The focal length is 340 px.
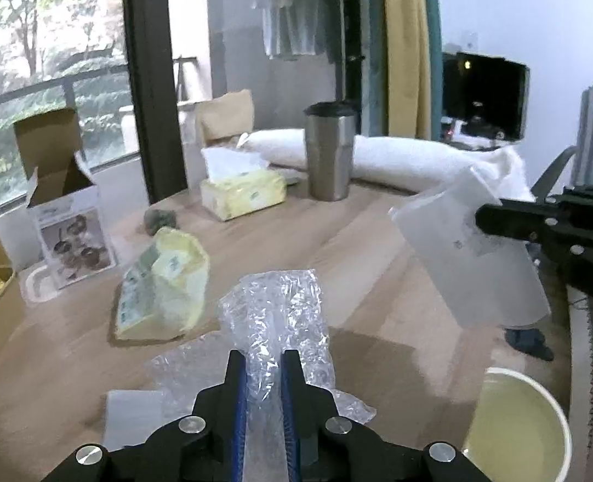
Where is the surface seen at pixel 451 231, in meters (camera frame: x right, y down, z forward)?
(0.101, -0.008, 0.205)

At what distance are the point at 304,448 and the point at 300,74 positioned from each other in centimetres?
213.0

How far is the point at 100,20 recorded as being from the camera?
1.612ft

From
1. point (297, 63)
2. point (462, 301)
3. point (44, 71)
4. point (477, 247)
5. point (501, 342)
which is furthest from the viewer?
point (297, 63)

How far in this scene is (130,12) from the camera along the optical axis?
1.602ft

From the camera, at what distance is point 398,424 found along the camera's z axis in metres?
0.222

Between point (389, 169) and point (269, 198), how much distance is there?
0.235 m

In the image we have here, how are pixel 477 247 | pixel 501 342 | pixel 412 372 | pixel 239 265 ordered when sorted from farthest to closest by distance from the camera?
pixel 501 342 → pixel 239 265 → pixel 412 372 → pixel 477 247

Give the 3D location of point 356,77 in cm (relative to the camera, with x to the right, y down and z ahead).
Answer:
(23.6, -62.0, 116.4)

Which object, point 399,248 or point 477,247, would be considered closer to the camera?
point 477,247

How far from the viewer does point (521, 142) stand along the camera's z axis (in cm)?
166.6

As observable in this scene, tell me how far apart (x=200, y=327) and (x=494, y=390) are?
436 millimetres

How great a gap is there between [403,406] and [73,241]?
40.0cm

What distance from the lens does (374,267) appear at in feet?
1.345

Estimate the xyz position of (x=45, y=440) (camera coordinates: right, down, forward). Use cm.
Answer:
(-19.8, 15.7, 17.9)

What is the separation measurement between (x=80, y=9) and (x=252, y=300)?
70.9 cm

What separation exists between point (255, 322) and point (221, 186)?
417mm

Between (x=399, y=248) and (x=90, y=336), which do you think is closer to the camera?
(x=90, y=336)

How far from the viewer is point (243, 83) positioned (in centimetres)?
208.8

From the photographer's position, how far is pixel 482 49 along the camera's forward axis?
1.577 m

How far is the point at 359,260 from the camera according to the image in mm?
424

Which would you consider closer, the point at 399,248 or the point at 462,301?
the point at 462,301

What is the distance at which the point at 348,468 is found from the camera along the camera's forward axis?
0.061m
